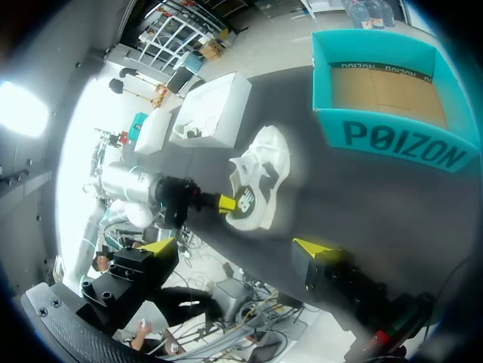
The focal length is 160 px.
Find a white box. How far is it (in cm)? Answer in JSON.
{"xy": [212, 110], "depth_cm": 68.6}
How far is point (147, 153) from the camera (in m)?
1.251
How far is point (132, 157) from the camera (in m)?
1.854
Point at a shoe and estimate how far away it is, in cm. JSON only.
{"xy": [257, 178], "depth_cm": 35.9}
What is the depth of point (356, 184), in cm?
28.5
